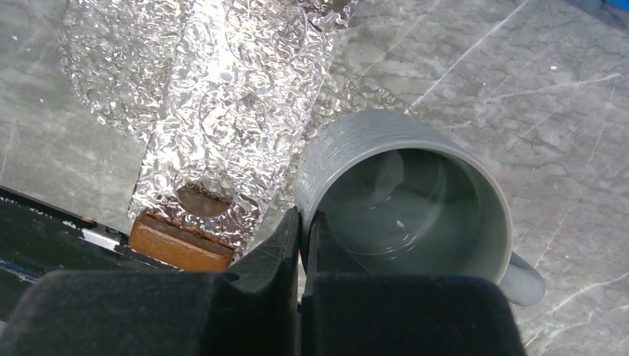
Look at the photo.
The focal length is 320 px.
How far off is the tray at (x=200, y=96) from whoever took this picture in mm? 171 mm
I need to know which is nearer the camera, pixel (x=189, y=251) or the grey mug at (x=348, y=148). the grey mug at (x=348, y=148)
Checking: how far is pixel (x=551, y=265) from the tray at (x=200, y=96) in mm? 296 mm
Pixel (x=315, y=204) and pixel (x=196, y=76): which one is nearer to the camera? pixel (x=315, y=204)
